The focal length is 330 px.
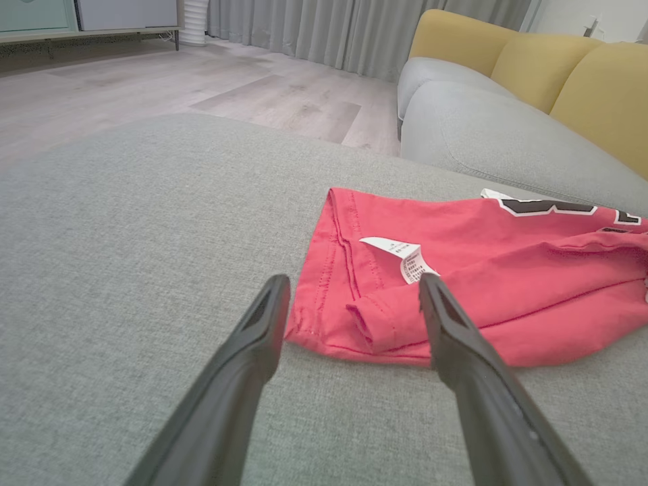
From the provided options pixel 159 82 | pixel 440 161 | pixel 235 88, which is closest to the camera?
pixel 440 161

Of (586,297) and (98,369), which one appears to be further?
(586,297)

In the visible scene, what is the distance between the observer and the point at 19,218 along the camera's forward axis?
22.0 centimetres

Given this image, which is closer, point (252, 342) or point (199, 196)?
point (252, 342)

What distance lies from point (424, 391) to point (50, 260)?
8.46 inches

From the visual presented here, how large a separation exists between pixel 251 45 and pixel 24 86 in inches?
97.69

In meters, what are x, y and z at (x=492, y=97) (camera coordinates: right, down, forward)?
(0.603, -0.523, 1.153)

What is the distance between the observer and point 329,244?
8.79 inches

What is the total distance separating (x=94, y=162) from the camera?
0.295 m

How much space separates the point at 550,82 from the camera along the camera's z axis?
56.94 inches

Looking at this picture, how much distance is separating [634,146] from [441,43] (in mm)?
1960

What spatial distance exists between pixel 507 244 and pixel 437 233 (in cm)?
5.8

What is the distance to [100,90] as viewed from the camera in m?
1.575

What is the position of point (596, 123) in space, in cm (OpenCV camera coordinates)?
(93.6, -41.4, 105.8)

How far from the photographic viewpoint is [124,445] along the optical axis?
0.129 m

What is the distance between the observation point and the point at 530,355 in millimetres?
168

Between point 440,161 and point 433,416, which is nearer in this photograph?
point 433,416

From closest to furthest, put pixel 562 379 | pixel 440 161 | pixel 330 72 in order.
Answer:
pixel 562 379 < pixel 440 161 < pixel 330 72

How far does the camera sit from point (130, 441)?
13.0 cm

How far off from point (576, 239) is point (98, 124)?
149.4 cm

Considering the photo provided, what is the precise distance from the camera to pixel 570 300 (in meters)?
0.205

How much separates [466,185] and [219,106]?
1.554m

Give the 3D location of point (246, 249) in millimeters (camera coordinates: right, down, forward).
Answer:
(-49, 4, 217)
